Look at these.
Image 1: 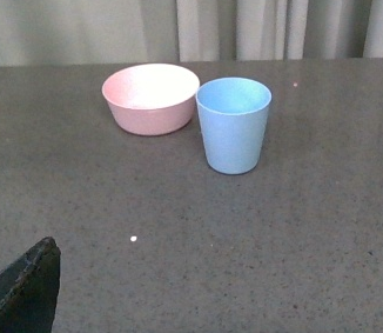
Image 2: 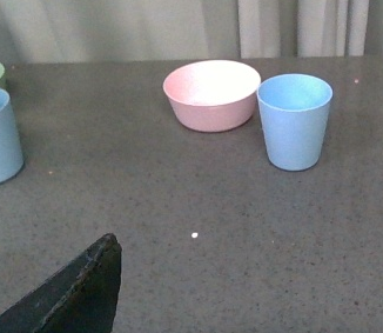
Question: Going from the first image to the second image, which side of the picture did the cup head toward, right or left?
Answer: right

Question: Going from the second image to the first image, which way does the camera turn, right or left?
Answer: right

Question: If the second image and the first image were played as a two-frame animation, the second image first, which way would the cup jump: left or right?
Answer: left

